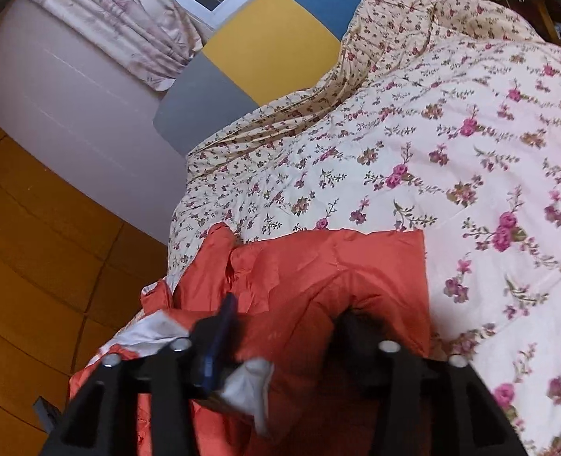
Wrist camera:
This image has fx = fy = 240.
Tell me the distance from the viewpoint to the spot at pixel (431, 193). Measure in cm.
Answer:
17.5
Tell me the distance from the viewpoint to the spot at pixel (153, 169). Measure in cm.
Answer:
128.9
Tell me the distance from the viewpoint to the spot at pixel (287, 247). Measure in cm.
Answer:
22.2
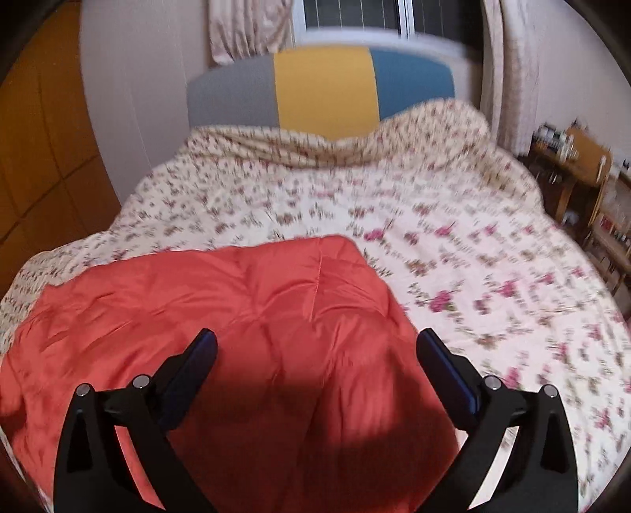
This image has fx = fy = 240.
Tell me the distance from the viewpoint to the spot at pixel (255, 206). Measure in cm.
Answer:
36.6
Tell me the distance from the viewpoint to the spot at pixel (178, 335). Measure in cm.
Answer:
13.0
Tell me the distance from the viewpoint to the spot at pixel (468, 242). Measure in cm.
Answer:
27.1
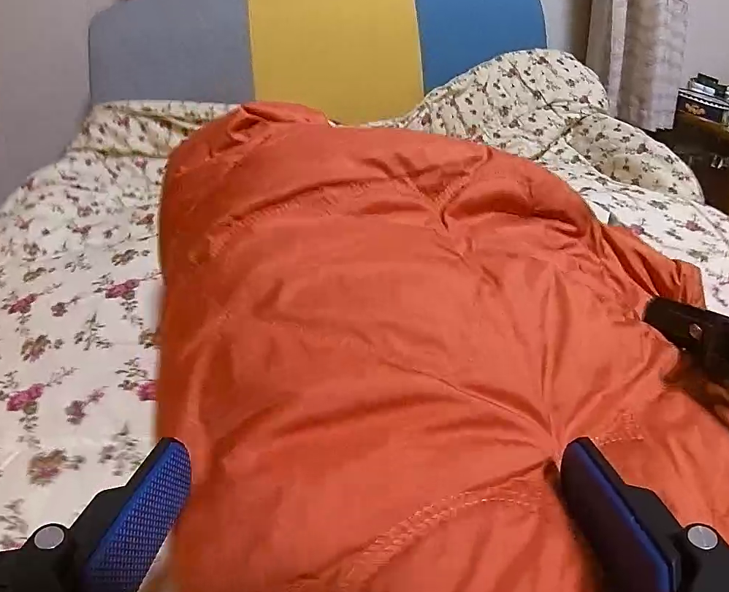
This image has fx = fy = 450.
Tell me the distance from the viewpoint to the spot at pixel (218, 104). Measure in cm.
Answer:
82.8
Tell me the distance from the viewpoint to the spot at pixel (63, 131). Measure in cm.
Answer:
106.6
Tell me the distance from the viewpoint to the spot at pixel (619, 20). Measure in cm.
Answer:
100.4
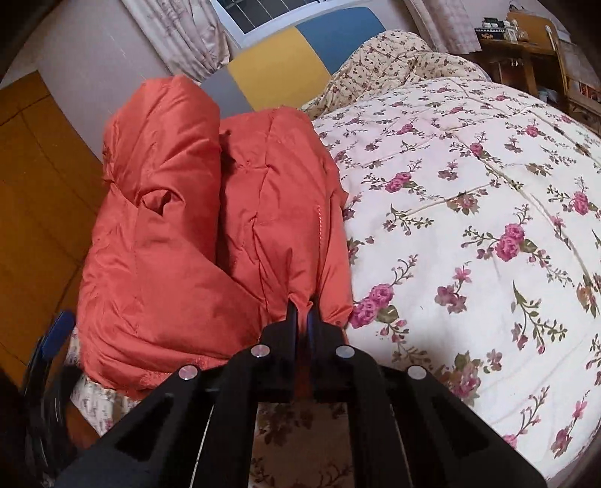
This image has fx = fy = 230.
Tell me the distance from the viewpoint to the spot at pixel (453, 202). Measure in cm.
Answer:
14.2
Tell me the distance from the viewpoint to the spot at pixel (470, 102). Measure in cm.
Answer:
21.2
Tell me the distance from the viewpoint to the spot at pixel (299, 312). Measure in cm.
Answer:
11.4
